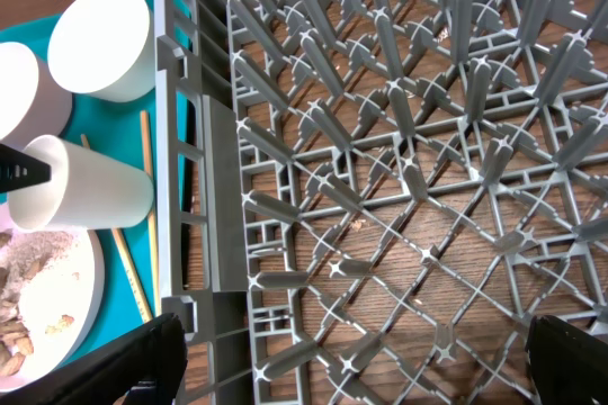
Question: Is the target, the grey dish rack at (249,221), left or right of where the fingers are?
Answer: left

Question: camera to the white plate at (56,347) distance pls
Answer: approx. 34.5 centimeters

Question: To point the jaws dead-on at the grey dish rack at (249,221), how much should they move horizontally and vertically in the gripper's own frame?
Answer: left 9.5 centimeters and down 7.6 centimeters

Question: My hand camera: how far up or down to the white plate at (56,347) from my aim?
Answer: down 19.9 centimeters

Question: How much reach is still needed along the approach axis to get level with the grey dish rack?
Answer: approx. 20.9 centimeters

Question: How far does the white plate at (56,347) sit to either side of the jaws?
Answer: left 28.8 centimeters

